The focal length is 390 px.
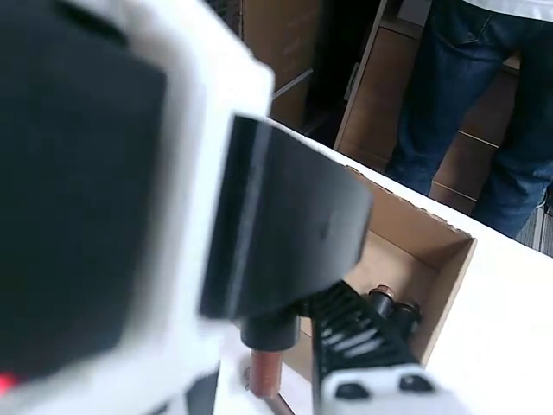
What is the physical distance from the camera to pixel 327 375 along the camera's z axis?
0.079 m

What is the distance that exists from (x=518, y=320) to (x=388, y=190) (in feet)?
0.493

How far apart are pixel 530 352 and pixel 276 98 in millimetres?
1366

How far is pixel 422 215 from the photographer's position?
0.325 m

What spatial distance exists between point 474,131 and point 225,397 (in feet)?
3.702

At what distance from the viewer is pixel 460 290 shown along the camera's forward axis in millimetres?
336

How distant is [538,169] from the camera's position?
0.937 metres

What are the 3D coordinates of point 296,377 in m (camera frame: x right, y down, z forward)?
(0.009, 0.113, 0.261)

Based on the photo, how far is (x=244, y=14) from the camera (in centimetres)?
116.0

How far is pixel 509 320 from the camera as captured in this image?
0.323 m

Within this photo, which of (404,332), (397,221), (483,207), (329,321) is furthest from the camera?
(483,207)

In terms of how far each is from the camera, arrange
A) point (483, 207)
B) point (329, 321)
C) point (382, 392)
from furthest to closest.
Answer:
point (483, 207) → point (329, 321) → point (382, 392)

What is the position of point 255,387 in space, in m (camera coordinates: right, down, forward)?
(-0.009, 0.060, 0.130)

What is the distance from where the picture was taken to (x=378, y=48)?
1.129m

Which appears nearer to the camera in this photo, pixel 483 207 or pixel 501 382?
pixel 501 382

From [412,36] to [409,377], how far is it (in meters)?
1.156

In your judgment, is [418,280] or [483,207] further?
[483,207]

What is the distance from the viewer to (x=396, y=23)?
109.8cm

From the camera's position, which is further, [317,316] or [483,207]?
[483,207]

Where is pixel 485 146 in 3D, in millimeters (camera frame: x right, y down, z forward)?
(584, -177, 1132)

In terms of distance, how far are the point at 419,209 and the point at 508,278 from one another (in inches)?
4.45

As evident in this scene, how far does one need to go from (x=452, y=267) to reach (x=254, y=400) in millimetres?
179

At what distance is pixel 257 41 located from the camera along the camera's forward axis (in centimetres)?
127.5
